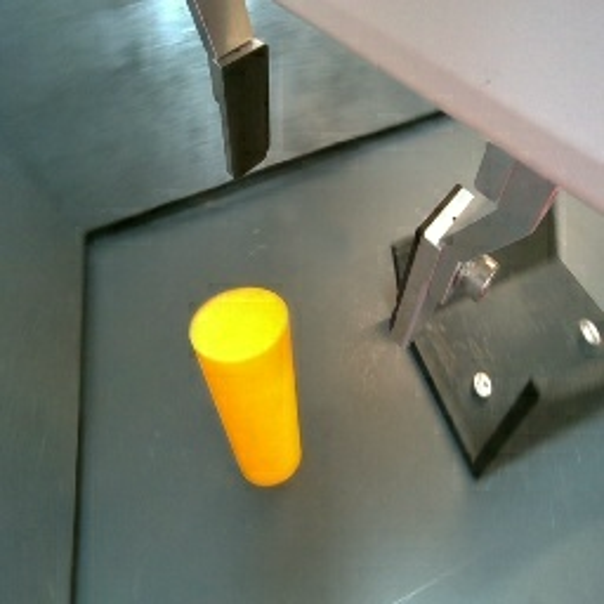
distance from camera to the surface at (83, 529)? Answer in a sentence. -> Along the camera's viewing axis, the surface at (83, 529) is 19.7cm out.
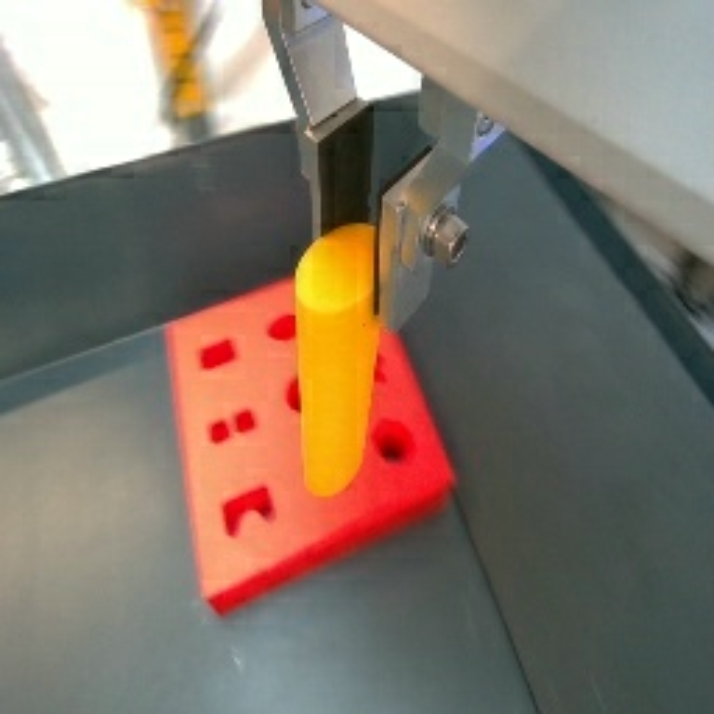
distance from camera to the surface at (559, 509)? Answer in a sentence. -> Along the camera's viewing axis, the surface at (559, 509) is 36.6cm out.
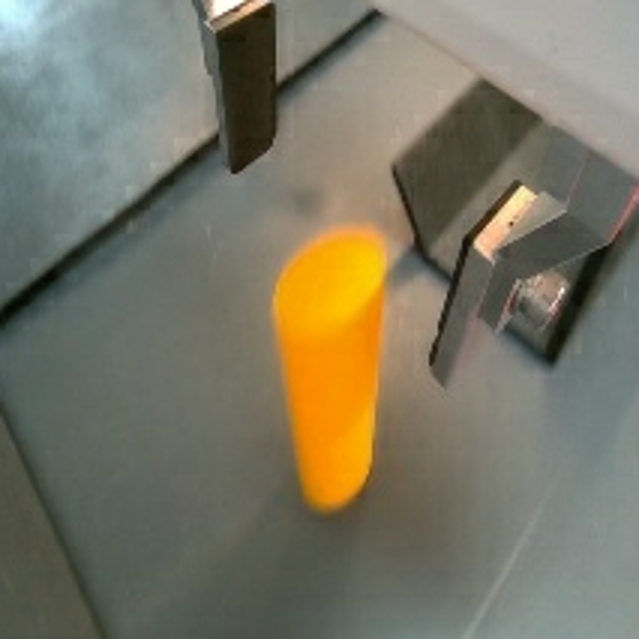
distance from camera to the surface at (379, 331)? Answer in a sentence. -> Along the camera's viewing axis, the surface at (379, 331) is 14.6cm out.
